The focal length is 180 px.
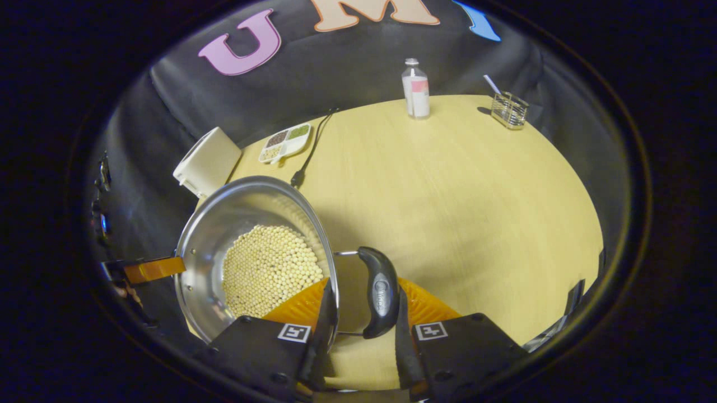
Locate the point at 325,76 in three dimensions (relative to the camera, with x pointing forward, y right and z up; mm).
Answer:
(407, -100, 450)

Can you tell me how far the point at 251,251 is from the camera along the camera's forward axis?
0.225 metres

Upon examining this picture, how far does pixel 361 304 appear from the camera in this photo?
0.676ft

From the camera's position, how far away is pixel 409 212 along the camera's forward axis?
0.271 metres

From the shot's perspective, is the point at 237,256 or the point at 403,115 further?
the point at 403,115

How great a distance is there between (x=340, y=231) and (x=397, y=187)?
0.128 m

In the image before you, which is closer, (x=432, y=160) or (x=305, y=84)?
(x=432, y=160)

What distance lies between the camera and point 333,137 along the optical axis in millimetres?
441

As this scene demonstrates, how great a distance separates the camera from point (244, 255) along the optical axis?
22.3cm

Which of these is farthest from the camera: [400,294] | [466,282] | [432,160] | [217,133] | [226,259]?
[217,133]

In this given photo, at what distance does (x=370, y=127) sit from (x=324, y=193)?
0.242m

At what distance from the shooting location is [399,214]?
275 millimetres

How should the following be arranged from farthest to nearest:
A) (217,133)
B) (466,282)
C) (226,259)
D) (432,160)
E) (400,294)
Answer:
(217,133)
(432,160)
(226,259)
(466,282)
(400,294)

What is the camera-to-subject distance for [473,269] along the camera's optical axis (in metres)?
0.197

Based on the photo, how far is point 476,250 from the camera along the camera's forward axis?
0.687ft

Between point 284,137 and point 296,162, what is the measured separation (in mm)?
145

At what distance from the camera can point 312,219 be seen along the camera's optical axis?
145mm

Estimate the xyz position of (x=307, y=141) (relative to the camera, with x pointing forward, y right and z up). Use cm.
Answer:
(45.9, -14.1, 20.3)

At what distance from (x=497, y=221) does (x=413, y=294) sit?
21.5 centimetres

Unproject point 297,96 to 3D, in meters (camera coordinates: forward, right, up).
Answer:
(0.464, -0.199, 0.408)

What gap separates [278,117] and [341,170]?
1.343 feet

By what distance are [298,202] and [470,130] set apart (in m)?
0.427
